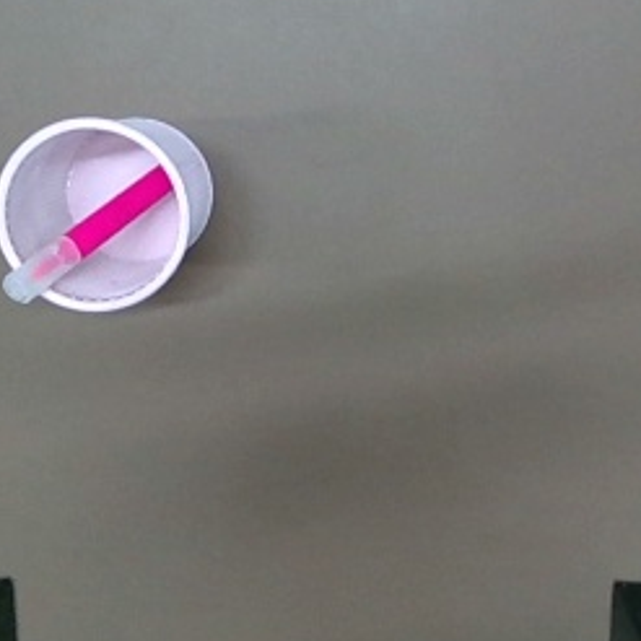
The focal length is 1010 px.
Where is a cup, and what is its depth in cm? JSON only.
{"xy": [53, 162], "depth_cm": 50.4}
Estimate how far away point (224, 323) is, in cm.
56.8
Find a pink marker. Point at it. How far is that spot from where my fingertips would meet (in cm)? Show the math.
Where the fingertips would meet: pixel (318, 604), depth ≈ 16.4 cm
Pink marker: pixel (42, 271), depth ≈ 46.1 cm
Ahead = object depth - fingertip depth = 46.1 - 16.4 = 29.7 cm
Right of the fingertips ≈ -14.5 cm
Down from the fingertips ≈ -4.1 cm
Straight-line distance = sqrt(ahead^2 + right^2 + down^2) = sqrt(29.7^2 + (-14.5)^2 + (-4.1)^2) = 33.3 cm
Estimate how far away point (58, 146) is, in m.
0.49
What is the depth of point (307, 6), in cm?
54.4
